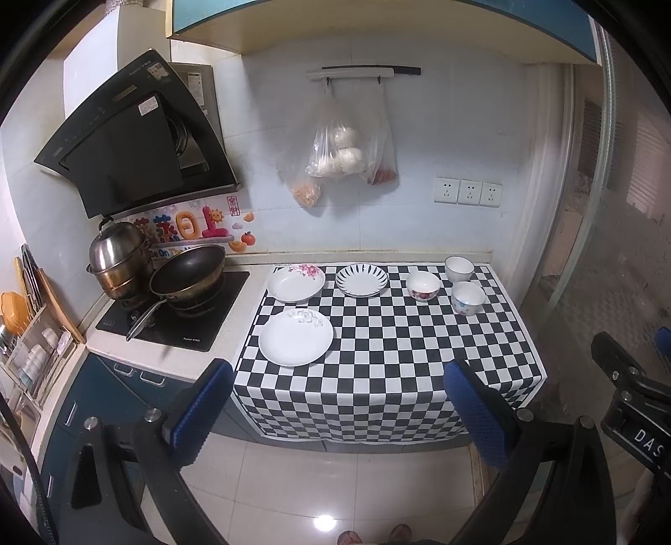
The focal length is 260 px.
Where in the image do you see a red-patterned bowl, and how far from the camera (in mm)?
(422, 286), 846 mm

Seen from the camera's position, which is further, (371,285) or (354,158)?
(371,285)

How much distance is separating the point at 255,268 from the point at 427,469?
126.5 cm

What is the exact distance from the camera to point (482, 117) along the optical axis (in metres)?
0.616

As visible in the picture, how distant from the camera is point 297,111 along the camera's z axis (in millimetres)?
643

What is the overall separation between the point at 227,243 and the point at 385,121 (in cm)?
71.0

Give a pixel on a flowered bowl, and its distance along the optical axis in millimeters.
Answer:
(468, 297), 783 millimeters

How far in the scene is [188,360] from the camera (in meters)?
0.643

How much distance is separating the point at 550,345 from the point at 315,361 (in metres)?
0.853

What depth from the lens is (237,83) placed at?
57.1 centimetres

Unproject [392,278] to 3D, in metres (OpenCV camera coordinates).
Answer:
(0.201, -0.022, 0.908)

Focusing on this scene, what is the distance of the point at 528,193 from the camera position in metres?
0.716

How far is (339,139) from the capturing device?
612mm

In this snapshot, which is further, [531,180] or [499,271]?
[499,271]

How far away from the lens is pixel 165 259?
0.963m

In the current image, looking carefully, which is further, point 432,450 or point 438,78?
point 432,450

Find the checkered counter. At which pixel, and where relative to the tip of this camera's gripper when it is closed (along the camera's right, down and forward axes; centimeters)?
[399, 348], offset (16.9, 13.7, 53.7)

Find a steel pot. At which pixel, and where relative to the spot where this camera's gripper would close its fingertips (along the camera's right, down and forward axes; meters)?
(119, 260), offset (-0.802, -0.125, 0.566)

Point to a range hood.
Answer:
(134, 134)

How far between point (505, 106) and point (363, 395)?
1011 millimetres

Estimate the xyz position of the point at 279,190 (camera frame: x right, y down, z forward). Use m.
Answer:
(-0.190, -0.316, 0.804)

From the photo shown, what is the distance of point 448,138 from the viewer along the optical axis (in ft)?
2.230

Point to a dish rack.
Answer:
(29, 352)
